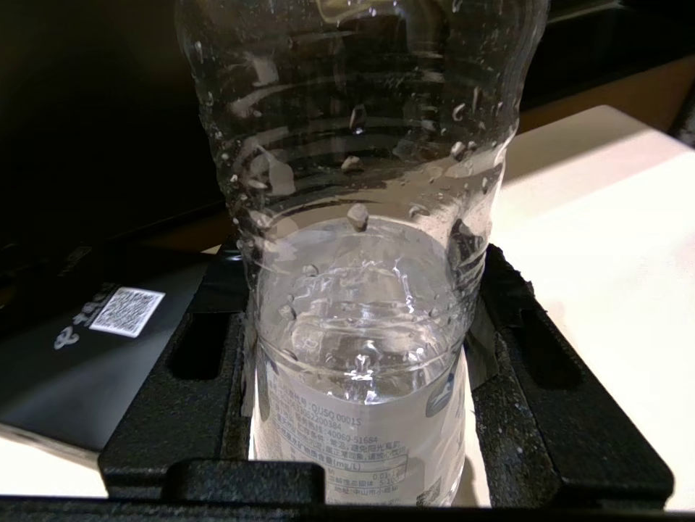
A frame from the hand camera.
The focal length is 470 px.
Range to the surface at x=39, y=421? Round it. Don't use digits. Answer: Seventeen centimetres
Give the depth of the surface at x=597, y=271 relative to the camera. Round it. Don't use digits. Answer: Twenty-four centimetres
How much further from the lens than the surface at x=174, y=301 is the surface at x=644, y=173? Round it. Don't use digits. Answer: Nine centimetres
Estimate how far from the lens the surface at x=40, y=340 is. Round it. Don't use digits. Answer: Twenty centimetres
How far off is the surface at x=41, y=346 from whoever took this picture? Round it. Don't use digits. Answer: Twenty centimetres
